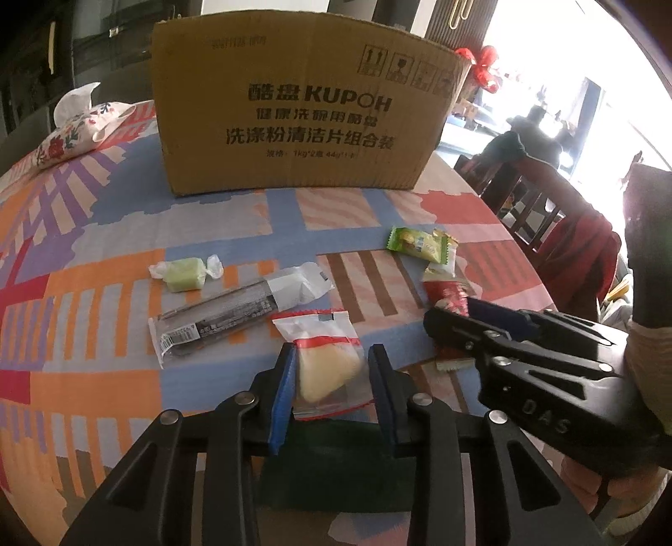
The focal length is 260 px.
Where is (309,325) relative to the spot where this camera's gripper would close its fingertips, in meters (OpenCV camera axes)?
(-0.011, -0.015, -0.003)

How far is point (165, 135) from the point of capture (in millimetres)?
129

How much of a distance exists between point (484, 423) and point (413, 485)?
58 mm

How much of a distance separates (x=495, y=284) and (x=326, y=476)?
193 mm

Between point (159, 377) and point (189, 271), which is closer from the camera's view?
point (159, 377)

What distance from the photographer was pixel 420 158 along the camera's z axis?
0.204 meters

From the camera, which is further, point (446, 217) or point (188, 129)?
point (446, 217)

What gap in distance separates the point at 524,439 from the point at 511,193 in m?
0.601

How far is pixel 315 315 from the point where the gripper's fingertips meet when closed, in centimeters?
2.1

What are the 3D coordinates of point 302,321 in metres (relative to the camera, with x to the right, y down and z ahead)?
(-0.015, 0.018, 0.128)

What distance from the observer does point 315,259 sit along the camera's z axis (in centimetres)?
16.8

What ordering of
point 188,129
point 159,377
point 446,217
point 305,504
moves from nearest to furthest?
point 305,504, point 159,377, point 188,129, point 446,217

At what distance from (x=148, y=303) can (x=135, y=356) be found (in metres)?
0.035

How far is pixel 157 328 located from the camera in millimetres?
108

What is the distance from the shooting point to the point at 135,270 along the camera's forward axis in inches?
5.36

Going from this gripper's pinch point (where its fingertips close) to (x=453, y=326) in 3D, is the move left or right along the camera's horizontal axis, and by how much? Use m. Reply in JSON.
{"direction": "right", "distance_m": 0.062}

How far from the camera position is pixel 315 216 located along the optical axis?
192 mm

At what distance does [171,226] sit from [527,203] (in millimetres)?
603

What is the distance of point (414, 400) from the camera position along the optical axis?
0.074 metres

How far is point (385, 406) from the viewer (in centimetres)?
8.1

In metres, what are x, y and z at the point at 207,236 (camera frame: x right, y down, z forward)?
(-0.088, -0.034, 0.163)

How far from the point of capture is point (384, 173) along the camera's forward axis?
0.213 meters

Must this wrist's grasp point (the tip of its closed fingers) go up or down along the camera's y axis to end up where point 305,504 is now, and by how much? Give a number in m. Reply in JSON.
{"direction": "down", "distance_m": 0.060}

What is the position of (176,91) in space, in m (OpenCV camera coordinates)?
(-0.099, -0.122, 0.105)

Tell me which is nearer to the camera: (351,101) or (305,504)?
(305,504)

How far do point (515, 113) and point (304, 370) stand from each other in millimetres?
3721

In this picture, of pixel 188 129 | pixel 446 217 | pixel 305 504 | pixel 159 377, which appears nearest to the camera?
pixel 305 504
